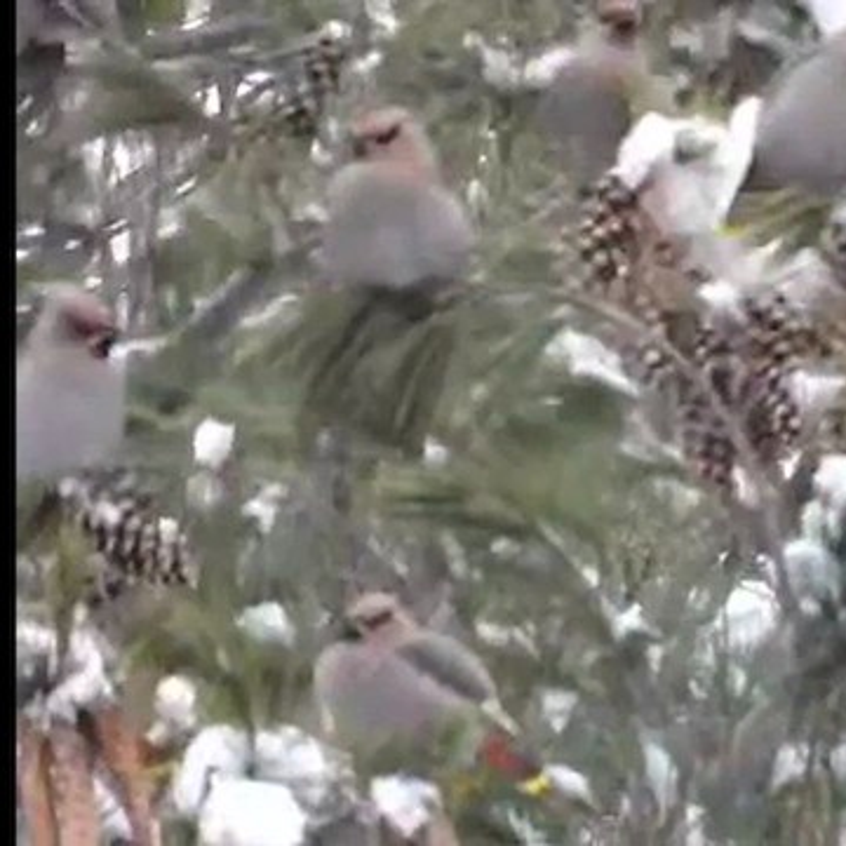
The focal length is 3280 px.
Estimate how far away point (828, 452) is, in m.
2.110
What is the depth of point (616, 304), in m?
1.922
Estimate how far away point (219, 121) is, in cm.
212.8
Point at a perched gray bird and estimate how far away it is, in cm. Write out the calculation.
Position in the image: (414, 692)
Edge pixels: (332, 645), (551, 783)
Size in pixels = √((551 - 332)² + (783 - 645)²) = 259 px
Real size ≈ 15.5 cm
Distance from the camera = focal length × real size / size in pixels = 3280 × 15.5 / 259 = 196.3 cm
